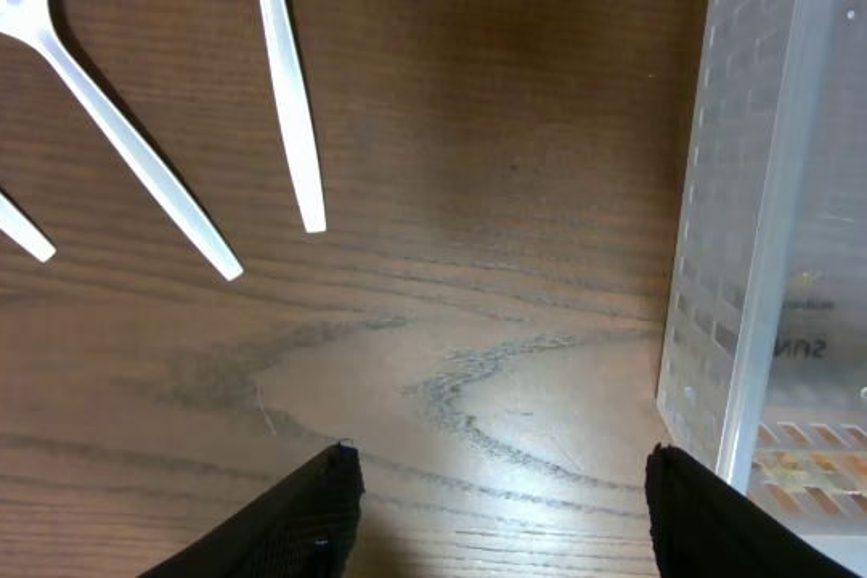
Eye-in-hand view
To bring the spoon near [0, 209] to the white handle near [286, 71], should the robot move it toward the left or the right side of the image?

right

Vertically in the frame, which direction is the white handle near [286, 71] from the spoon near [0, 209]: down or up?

up

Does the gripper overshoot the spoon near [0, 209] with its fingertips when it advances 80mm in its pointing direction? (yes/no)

no

